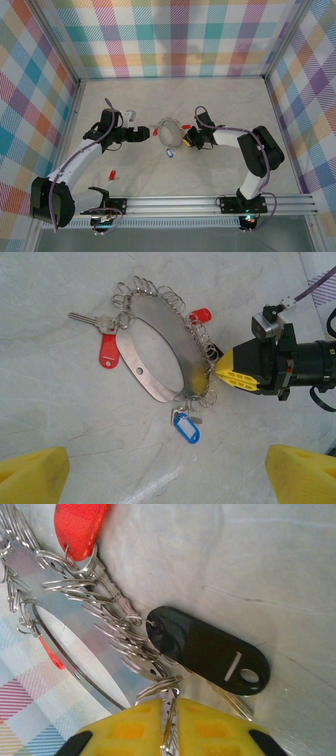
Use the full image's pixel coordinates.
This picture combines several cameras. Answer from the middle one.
- left/right shift for the red tag at (200, 315): Right: 6 cm.
- left/right shift for the tagged red key at (107, 351): Left: 6 cm.
- left/right shift for the blue key at (187, 428): Right: 3 cm.
- the blue key at (187, 428) range from camera: 27 cm.
